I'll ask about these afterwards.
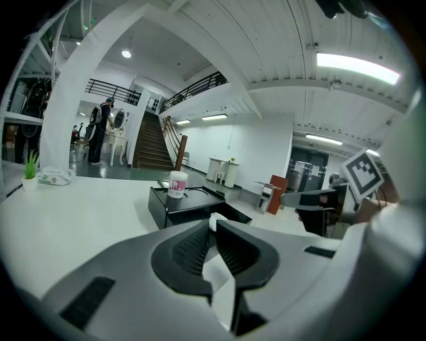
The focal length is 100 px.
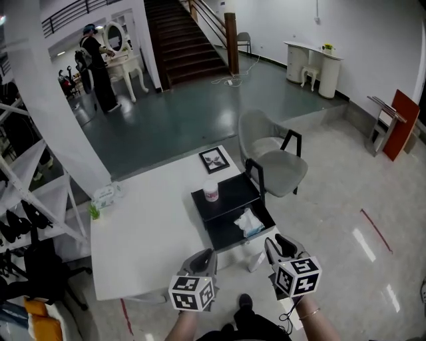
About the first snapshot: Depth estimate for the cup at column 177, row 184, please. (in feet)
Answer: 1.0
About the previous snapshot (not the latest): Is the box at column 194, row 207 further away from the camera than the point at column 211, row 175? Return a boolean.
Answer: False
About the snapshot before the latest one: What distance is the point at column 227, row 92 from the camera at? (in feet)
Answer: 7.5
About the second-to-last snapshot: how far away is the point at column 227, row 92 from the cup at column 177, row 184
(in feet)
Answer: 9.7
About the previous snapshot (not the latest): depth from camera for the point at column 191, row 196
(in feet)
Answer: 1.1
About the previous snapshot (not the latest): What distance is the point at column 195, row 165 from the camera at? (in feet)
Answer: 14.9
